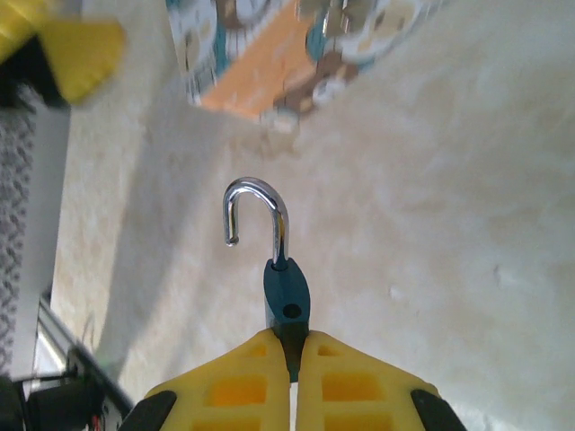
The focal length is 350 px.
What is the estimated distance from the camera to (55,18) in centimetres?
23.1

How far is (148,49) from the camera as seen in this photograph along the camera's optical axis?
15.75 inches

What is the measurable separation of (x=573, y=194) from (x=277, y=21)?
0.451 ft

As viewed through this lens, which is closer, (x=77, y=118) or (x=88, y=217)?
(x=88, y=217)

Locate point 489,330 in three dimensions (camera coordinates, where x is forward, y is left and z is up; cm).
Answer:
(15.1, -8.7, -4.8)

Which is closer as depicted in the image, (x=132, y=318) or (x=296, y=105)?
(x=296, y=105)

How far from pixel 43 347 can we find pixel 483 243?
732 millimetres

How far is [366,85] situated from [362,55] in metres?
0.017

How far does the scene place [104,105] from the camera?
48.5 cm

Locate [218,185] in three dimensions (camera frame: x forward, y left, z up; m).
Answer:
(0.292, 0.057, 0.028)

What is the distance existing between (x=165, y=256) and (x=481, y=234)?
28.0cm

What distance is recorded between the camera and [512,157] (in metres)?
0.149

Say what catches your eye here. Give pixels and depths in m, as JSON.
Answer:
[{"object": "key", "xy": [286, 292], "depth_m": 0.095}]

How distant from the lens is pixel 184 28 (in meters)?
0.199

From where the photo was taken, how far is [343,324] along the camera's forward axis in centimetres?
20.2

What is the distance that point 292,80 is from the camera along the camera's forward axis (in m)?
0.189

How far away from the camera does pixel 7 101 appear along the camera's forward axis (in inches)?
8.85

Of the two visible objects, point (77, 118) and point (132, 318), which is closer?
point (132, 318)
